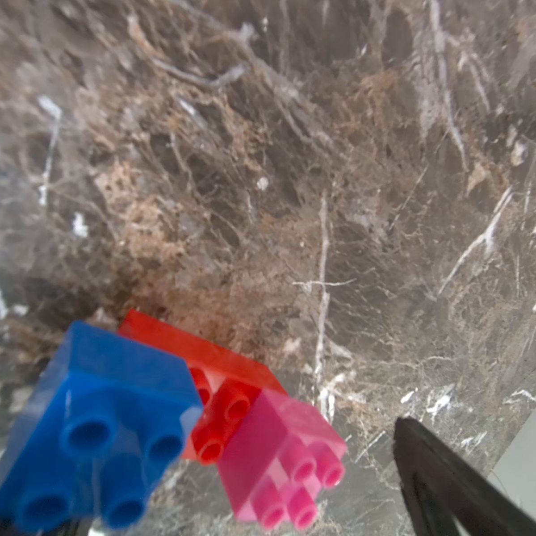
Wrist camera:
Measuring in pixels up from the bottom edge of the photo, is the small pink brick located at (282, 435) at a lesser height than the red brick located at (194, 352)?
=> yes
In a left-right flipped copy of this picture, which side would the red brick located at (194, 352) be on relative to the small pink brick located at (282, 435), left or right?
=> right
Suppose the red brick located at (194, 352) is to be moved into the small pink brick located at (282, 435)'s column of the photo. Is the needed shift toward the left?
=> no
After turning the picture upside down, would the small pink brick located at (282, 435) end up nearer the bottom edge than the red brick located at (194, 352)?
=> no
